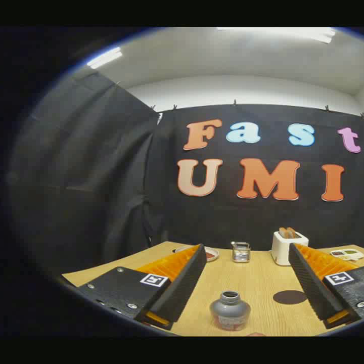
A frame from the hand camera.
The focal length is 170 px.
Operator: Give the depth of the white toaster @ (284, 247) relative to the camera. Use millimeters.
Robot: 555
Operator: Give the depth of the flat dark round coaster @ (290, 297) relative to the camera. Use millimeters.
Robot: 307
Operator: Give the depth of the spot at pixel (153, 142) relative to the camera. Use millimeters.
Robot: 1373
